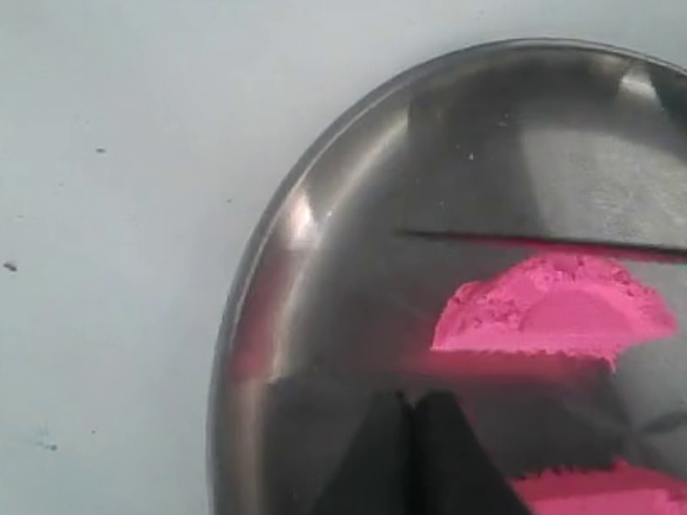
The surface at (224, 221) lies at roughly 23.9 centimetres from the camera.
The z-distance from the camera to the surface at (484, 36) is 28.8 centimetres.
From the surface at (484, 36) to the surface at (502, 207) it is 6.7 centimetres.
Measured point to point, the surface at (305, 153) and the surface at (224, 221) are 3.1 centimetres apart.
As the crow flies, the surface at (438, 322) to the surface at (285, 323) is 4.4 centimetres.
